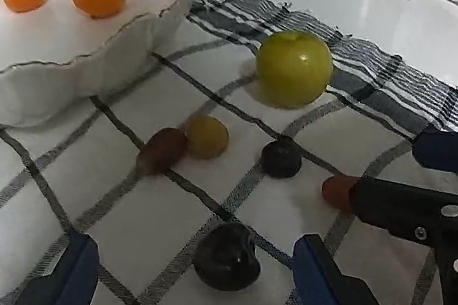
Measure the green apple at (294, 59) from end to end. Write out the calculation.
True size ≈ 4.7 cm
Edge pixels: (294, 30), (294, 107)
Apparent size = 107 - 30 = 77 px
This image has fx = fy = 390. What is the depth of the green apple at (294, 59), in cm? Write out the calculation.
Distance from the camera = focal length * true size / apparent size = 390 * 4.7 / 77 = 23.8 cm
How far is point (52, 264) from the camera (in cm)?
16.8
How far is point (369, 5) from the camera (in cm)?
35.7
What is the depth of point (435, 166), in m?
0.16
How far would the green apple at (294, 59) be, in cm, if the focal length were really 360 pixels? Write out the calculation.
Distance from the camera = focal length * true size / apparent size = 360 * 4.7 / 77 = 22.0 cm
